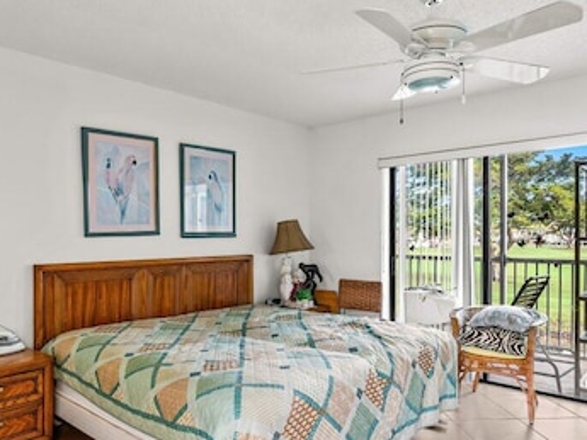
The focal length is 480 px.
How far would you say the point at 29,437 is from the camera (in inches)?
103

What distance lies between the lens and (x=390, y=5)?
2.51 metres

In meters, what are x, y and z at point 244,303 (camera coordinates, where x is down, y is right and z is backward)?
(0.81, -0.49, -4.55)

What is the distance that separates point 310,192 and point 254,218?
3.01ft

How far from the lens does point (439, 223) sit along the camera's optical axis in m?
4.74

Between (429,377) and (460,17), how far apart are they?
2.08 m

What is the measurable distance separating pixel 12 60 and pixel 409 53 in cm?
252

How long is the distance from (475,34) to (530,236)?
9.22ft

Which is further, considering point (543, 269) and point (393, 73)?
point (543, 269)

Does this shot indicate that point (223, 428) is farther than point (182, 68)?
No

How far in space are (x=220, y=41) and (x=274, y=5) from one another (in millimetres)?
581

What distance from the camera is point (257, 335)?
120 inches

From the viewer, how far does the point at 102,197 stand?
137 inches

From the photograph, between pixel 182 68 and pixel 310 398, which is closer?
pixel 310 398

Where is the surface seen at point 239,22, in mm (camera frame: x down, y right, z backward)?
(-1106, -315, -2709)

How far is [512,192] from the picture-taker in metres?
4.44

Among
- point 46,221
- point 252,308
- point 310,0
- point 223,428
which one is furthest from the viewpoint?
point 252,308

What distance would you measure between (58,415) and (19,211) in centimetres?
134

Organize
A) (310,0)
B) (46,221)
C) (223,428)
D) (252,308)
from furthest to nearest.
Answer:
(252,308)
(46,221)
(310,0)
(223,428)

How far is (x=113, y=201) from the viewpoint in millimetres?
3554

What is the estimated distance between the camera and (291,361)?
2.44 m

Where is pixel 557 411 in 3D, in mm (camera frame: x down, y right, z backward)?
(1409, 1910, -3566)

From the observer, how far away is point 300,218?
5316 mm
